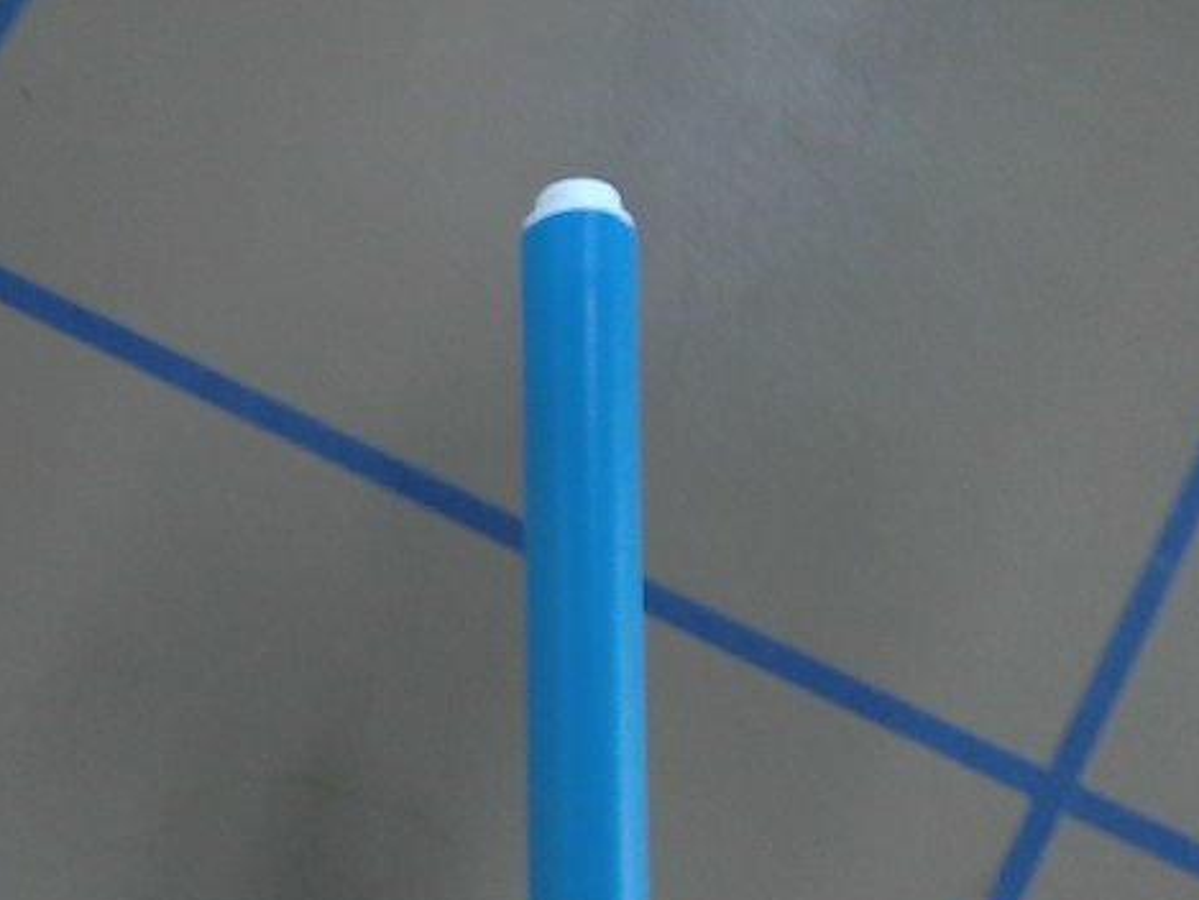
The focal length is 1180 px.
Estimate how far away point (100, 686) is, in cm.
35.1
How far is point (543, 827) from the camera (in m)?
0.150
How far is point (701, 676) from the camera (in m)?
0.356
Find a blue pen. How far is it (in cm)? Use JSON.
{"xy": [584, 607], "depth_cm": 14.9}
